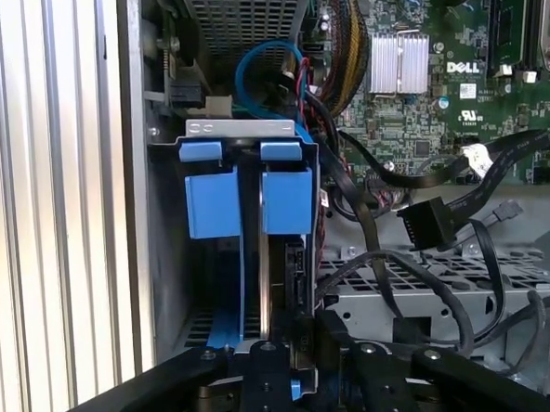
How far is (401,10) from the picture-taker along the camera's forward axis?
27.9 cm

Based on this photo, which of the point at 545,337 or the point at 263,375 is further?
the point at 545,337

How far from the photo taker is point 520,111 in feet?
0.958

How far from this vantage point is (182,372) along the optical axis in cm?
9.7

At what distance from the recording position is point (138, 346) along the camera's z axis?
0.145 meters

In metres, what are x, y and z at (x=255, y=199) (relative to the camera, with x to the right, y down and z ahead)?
(-0.009, -0.003, 0.162)

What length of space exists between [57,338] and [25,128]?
0.177 meters

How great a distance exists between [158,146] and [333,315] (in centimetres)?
10.1

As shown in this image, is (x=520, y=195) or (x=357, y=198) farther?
(x=520, y=195)

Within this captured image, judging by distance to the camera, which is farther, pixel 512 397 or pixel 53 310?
pixel 53 310

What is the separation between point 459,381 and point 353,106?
0.230 meters

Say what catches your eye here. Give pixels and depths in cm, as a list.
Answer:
- disk (290, 277): 16.1 cm

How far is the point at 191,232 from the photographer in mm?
151

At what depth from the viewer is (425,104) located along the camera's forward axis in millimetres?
287

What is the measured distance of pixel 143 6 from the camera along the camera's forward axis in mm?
137

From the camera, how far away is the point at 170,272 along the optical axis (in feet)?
0.611

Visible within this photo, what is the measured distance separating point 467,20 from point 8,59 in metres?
0.359

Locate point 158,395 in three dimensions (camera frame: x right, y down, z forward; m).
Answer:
(-0.028, 0.046, 0.088)
